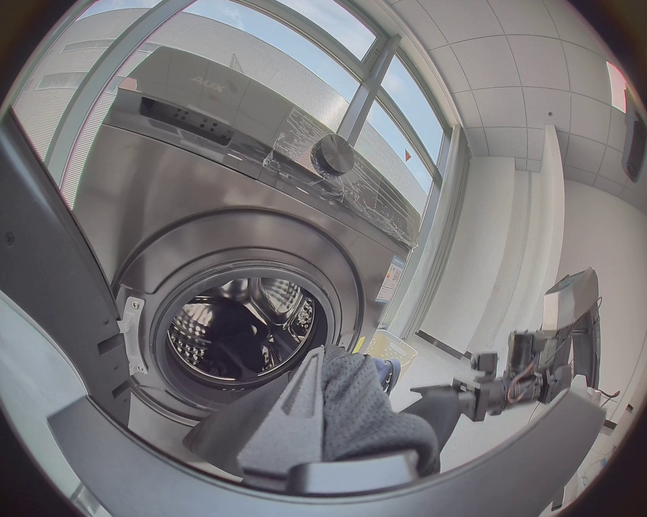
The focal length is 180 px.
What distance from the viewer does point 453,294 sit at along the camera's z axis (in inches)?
76.47

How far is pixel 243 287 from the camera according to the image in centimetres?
49.6

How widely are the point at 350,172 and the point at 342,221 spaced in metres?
0.079

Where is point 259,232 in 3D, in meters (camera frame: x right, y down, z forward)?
(-0.082, -0.034, 0.215)

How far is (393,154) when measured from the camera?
135.1 centimetres

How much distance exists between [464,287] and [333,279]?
2.406m

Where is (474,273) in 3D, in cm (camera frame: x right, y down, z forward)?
(193.6, 19.8, 180.0)

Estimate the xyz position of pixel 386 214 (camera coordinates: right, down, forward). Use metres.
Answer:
(0.118, -0.082, 0.312)

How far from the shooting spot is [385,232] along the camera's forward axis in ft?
1.071

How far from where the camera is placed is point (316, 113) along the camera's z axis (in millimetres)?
939

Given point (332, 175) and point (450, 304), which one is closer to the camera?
point (332, 175)

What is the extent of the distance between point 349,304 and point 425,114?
2.296m

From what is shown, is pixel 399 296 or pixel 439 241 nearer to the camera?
pixel 439 241

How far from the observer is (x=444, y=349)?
1841 mm

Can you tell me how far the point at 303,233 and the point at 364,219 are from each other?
0.112 meters

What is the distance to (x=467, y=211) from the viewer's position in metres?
1.954

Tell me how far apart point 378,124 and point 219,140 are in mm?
1499

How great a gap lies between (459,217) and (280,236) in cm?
268.5

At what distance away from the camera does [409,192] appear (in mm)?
1661

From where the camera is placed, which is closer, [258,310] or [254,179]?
[254,179]

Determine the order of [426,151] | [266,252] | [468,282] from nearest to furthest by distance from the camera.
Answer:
[266,252] < [426,151] < [468,282]

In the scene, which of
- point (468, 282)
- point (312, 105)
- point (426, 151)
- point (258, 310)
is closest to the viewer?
point (258, 310)

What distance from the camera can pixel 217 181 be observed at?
16.6cm
